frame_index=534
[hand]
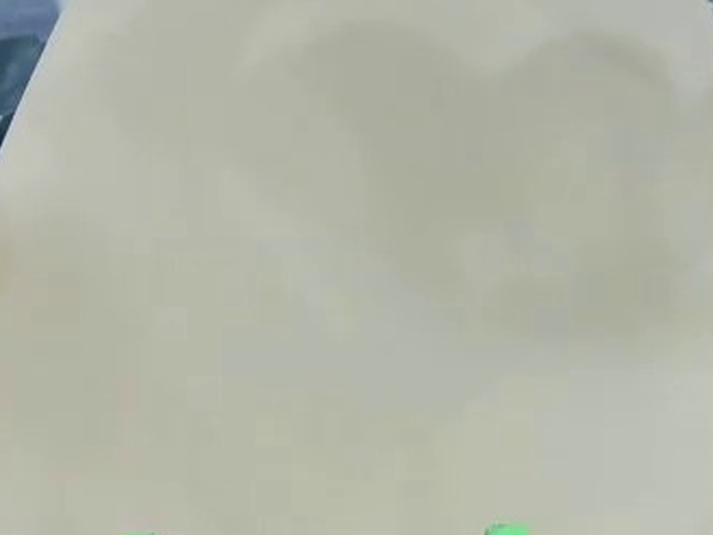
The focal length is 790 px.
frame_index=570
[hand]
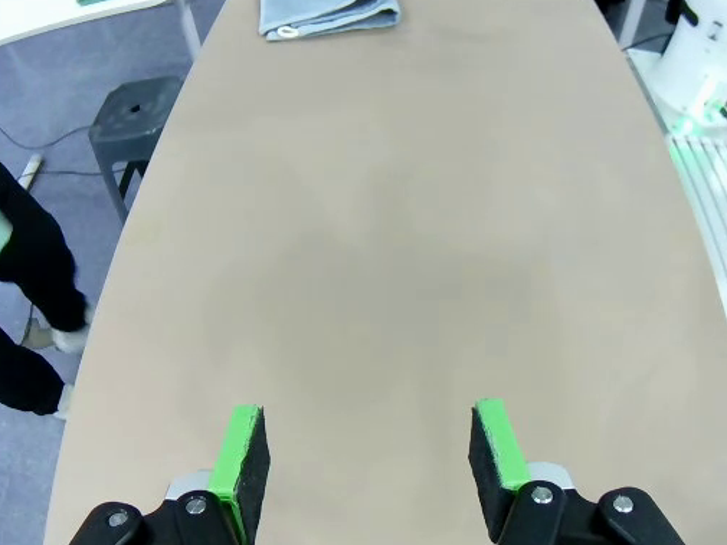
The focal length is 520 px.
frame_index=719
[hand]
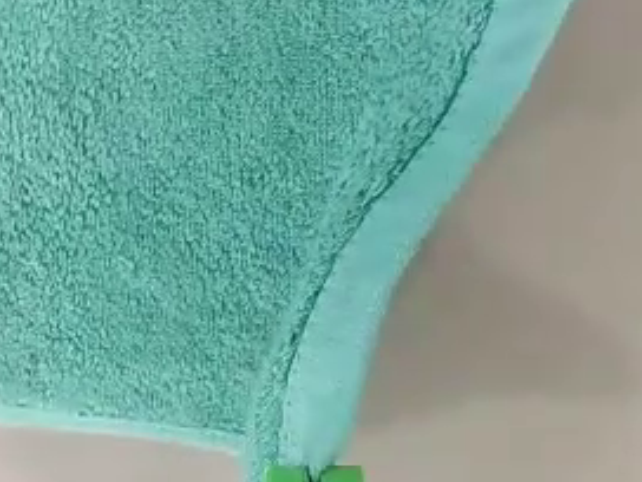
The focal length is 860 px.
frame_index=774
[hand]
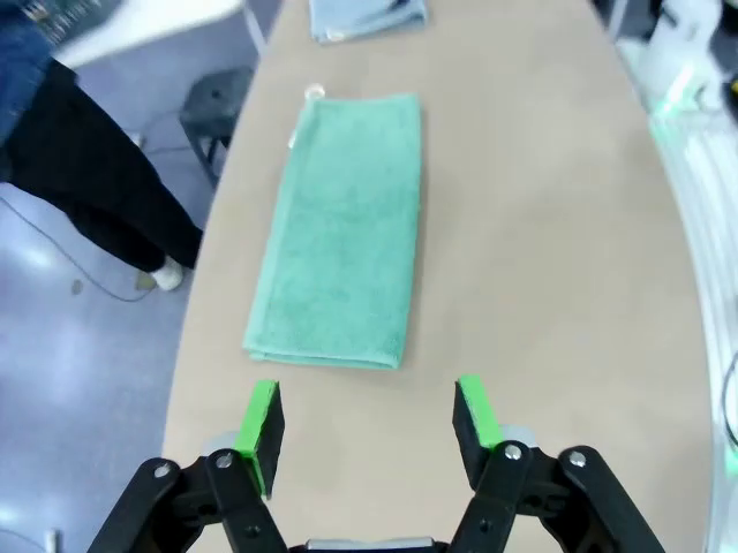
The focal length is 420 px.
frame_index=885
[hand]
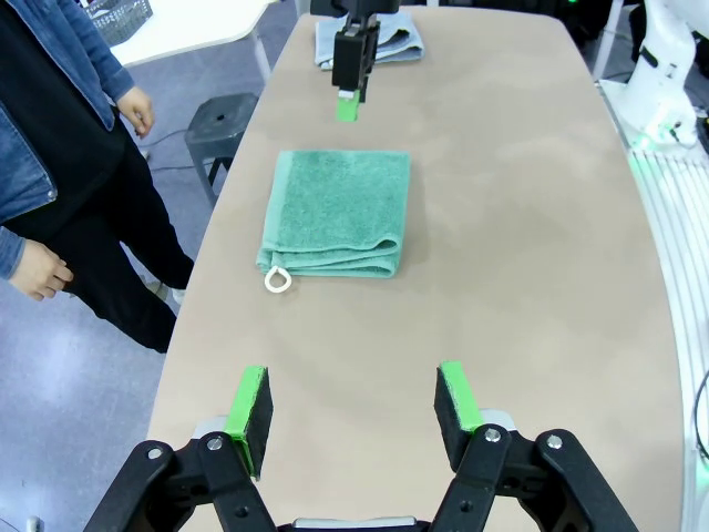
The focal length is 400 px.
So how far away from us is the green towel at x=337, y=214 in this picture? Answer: 0.494 m
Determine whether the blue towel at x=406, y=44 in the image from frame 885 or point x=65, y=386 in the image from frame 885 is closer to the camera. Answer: the blue towel at x=406, y=44 in the image from frame 885
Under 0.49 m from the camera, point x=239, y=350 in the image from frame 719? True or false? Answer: true
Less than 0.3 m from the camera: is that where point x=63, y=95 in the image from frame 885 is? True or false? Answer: false
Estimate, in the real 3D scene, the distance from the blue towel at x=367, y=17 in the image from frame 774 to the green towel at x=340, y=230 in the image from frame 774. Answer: 0.404 m
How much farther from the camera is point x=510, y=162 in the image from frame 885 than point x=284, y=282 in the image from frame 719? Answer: 0.279 m
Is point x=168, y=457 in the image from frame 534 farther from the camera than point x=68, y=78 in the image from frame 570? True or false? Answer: false
